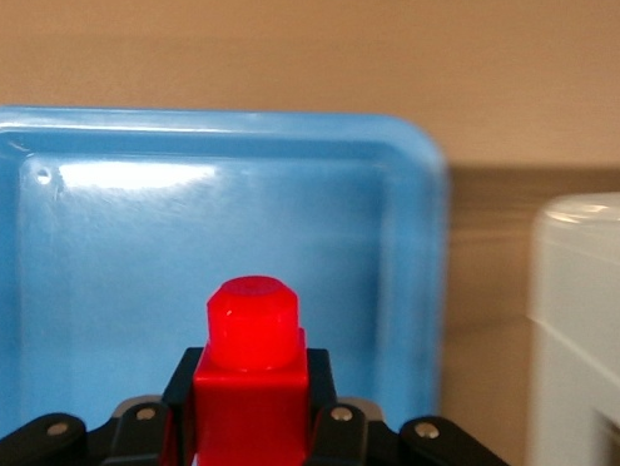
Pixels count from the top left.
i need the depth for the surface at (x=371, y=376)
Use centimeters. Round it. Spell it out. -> thirty centimetres
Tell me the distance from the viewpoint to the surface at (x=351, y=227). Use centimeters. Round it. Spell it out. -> twenty-nine centimetres
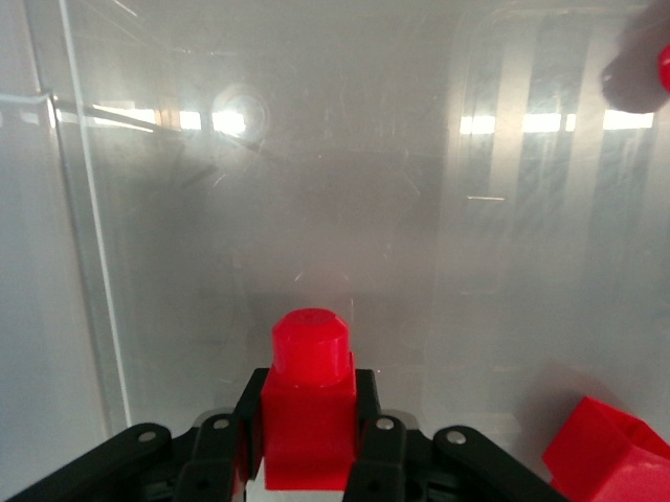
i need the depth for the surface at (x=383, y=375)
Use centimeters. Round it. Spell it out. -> eighteen centimetres
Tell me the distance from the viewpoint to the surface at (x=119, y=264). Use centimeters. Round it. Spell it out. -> seventeen centimetres
